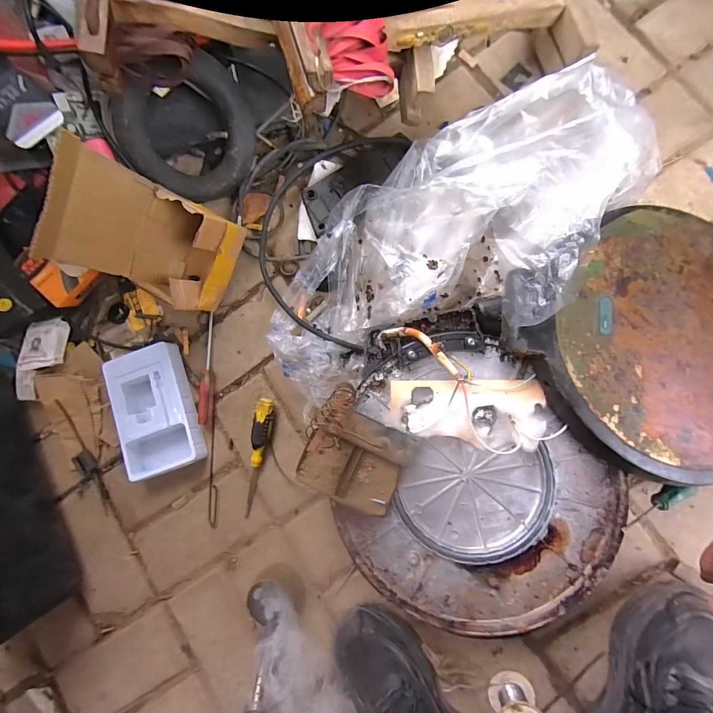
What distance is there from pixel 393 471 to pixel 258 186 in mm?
452

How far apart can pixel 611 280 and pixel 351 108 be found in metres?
0.427

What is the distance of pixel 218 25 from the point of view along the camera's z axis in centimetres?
39.4

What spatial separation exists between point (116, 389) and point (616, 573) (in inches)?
27.52

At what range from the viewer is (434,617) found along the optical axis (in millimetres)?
383

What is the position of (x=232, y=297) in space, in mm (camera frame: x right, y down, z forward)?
(-185, -88, 522)

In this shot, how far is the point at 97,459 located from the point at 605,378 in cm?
67.1

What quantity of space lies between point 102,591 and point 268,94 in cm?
74.8

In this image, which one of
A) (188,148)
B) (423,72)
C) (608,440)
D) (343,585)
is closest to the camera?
(608,440)

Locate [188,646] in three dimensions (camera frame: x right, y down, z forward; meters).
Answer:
(-0.232, 0.401, 0.484)

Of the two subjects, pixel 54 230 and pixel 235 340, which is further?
pixel 235 340

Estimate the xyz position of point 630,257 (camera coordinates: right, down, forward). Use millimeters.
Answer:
(297, -107, 380)

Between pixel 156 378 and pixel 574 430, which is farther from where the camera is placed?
pixel 156 378

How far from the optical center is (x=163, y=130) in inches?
19.34

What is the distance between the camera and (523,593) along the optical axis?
37.9 cm

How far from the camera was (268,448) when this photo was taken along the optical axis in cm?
49.5

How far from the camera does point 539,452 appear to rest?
39.3 centimetres

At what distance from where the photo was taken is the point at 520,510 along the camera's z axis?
39.5cm

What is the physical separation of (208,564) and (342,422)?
304 mm

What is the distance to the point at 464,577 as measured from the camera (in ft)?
1.273

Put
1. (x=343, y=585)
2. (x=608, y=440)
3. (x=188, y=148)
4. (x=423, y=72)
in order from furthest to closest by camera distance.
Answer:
(x=188, y=148)
(x=343, y=585)
(x=423, y=72)
(x=608, y=440)

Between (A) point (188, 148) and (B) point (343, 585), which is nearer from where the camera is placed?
(B) point (343, 585)

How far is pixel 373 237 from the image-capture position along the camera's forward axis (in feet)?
1.487
